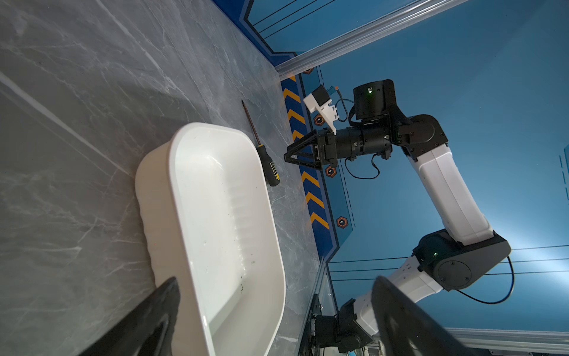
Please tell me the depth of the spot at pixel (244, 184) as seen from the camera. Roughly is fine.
The z-distance from the camera to the spot at pixel (244, 184) is 309 mm.
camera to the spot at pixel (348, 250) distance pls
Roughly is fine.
The spot at pixel (348, 250) sits 825 mm from the camera.
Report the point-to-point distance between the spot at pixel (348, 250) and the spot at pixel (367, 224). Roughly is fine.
The segment joining the spot at pixel (348, 250) and the spot at pixel (367, 224) has a length of 131 mm.
